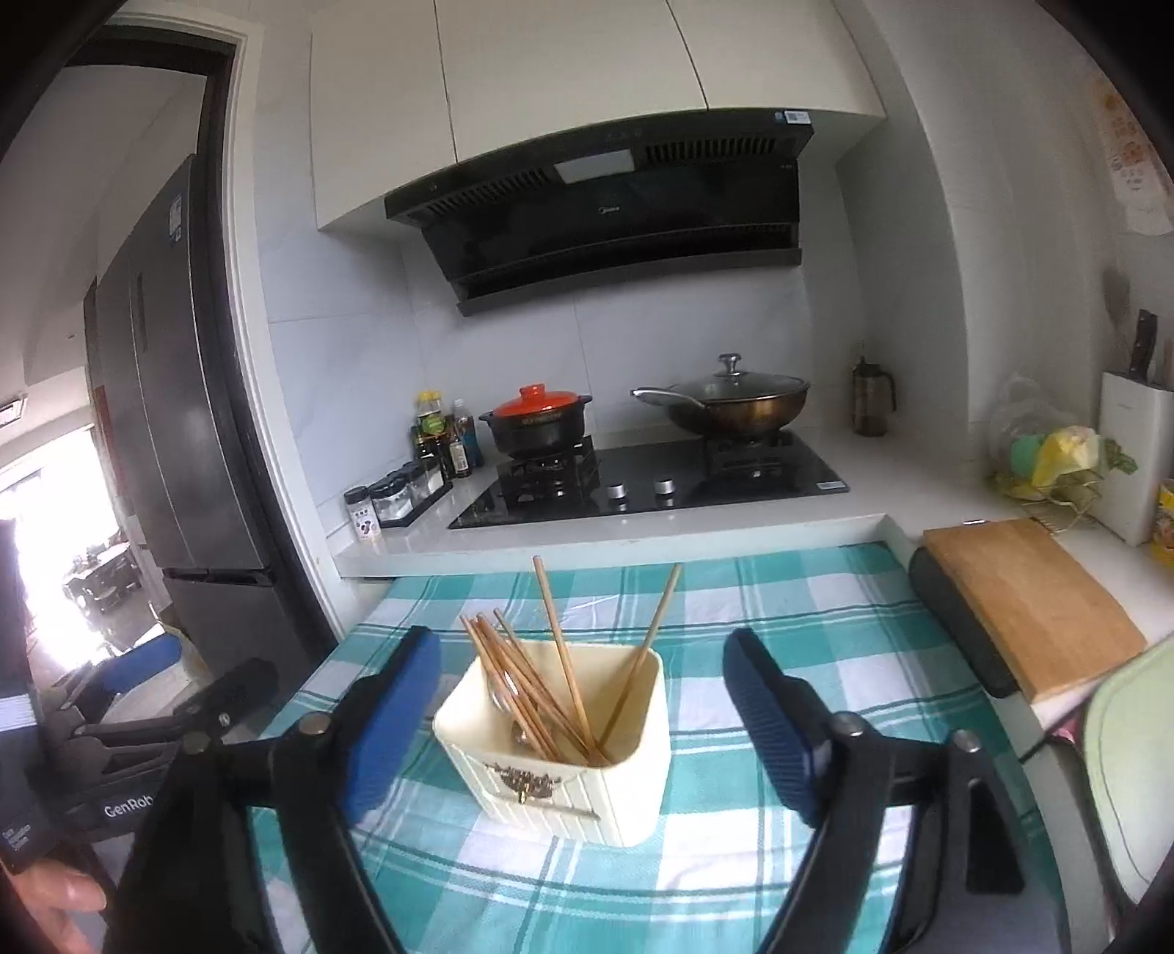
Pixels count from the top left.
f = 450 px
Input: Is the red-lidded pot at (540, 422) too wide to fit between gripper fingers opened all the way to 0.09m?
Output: yes
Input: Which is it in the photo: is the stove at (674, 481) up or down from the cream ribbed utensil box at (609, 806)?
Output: up
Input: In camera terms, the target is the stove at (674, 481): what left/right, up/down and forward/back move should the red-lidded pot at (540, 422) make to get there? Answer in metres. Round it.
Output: right 0.27m / down 0.12m / back 0.03m
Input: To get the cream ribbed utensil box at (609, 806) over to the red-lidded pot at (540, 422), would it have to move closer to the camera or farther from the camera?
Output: farther
